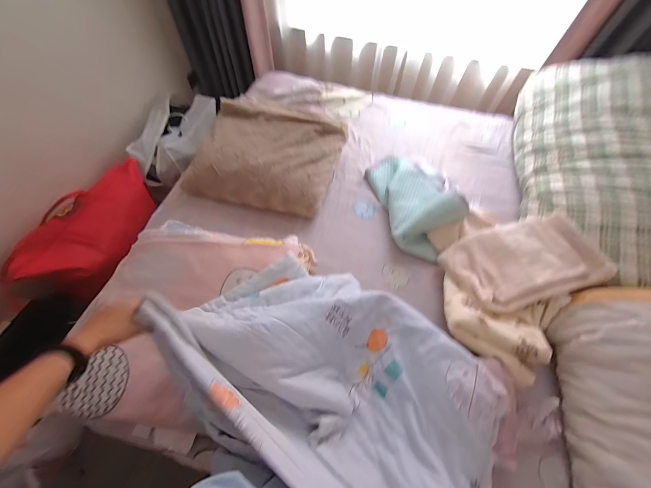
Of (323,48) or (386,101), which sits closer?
(386,101)

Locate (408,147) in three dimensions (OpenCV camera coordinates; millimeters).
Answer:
(425, -493, 1406)

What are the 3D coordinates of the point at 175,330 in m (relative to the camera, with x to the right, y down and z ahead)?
(-0.285, 0.165, 0.525)

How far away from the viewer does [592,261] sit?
874 mm

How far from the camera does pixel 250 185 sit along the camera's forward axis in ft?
3.606

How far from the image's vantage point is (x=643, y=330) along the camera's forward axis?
722mm

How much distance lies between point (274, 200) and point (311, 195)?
0.152 m

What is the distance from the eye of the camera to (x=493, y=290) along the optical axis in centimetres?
88.8

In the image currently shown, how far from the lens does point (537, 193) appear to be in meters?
1.073

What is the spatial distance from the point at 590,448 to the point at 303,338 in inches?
32.13

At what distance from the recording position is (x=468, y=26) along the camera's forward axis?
1535mm

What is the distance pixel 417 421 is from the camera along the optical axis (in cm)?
66.8

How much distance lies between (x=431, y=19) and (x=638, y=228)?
1.442 m

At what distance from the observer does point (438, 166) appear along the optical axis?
130.1 centimetres

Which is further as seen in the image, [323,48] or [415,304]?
[323,48]

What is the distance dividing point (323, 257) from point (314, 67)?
5.086 feet

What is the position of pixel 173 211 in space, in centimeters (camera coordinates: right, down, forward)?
(-66.4, -14.4, 120.6)

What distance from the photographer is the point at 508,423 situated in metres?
0.727

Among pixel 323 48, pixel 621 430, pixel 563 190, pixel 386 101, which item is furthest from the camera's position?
pixel 323 48

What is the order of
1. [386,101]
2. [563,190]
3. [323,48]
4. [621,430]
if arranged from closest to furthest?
[621,430] < [563,190] < [386,101] < [323,48]

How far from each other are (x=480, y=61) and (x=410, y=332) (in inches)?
67.22

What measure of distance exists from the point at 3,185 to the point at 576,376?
1.843m

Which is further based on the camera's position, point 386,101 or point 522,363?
point 386,101
